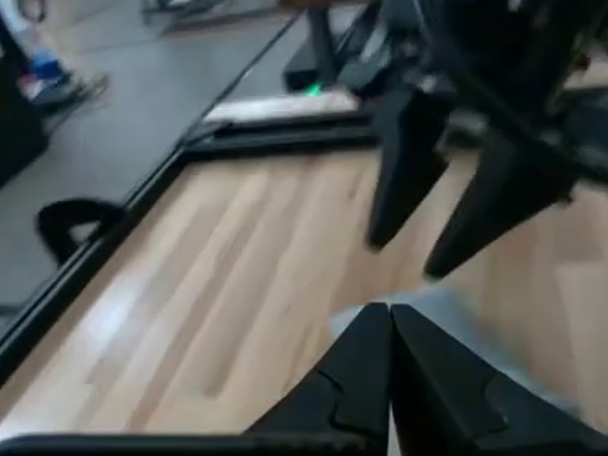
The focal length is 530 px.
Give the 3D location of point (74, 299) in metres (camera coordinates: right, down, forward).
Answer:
(-0.202, 0.064, 0.485)

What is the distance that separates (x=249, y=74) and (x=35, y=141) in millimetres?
1399

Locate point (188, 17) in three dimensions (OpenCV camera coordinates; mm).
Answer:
(-1115, -2060, 5310)

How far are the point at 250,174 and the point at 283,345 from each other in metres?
0.278

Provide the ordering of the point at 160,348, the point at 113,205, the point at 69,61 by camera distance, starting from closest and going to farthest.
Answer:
the point at 160,348 < the point at 113,205 < the point at 69,61

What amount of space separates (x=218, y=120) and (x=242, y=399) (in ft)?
1.513

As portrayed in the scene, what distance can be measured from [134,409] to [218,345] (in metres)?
0.069

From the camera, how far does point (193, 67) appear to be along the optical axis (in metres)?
4.161

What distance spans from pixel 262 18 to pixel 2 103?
2.523 m

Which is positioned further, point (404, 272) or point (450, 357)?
point (404, 272)

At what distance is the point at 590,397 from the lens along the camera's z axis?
0.924 feet

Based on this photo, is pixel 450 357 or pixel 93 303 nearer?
pixel 450 357

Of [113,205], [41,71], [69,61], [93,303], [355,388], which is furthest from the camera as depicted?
[69,61]

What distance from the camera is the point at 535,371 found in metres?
0.305

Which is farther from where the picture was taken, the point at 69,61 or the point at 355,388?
the point at 69,61

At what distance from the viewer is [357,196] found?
1.693 feet

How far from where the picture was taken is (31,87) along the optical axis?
407.4 centimetres

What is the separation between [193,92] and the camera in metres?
3.704

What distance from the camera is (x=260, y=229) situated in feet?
1.671

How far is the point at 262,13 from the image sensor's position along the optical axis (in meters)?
5.058

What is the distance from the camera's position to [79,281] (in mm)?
492

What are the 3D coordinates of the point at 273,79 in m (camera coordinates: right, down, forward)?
(-0.188, -0.957, 3.459)

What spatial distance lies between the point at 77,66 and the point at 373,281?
5058mm
